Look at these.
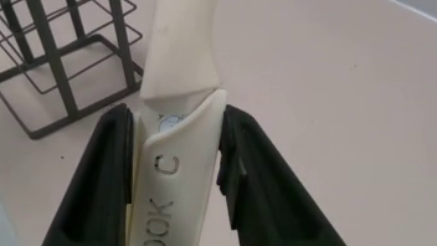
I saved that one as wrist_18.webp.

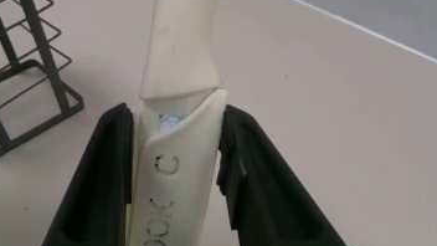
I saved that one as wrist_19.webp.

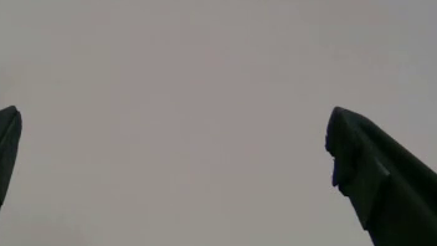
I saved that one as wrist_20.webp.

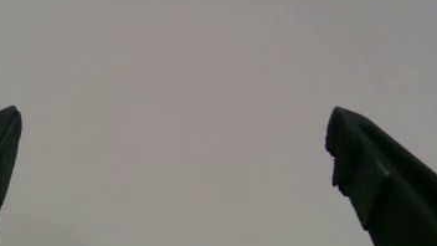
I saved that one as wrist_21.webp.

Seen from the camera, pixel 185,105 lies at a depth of 421 mm.
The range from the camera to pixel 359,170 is 111 mm.
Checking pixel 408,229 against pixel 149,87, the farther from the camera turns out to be pixel 149,87.
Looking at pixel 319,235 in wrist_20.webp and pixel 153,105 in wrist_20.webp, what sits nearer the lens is pixel 319,235 in wrist_20.webp.
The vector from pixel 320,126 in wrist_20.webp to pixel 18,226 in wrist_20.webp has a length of 299 mm.
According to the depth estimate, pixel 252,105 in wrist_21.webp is 435 mm from the camera.
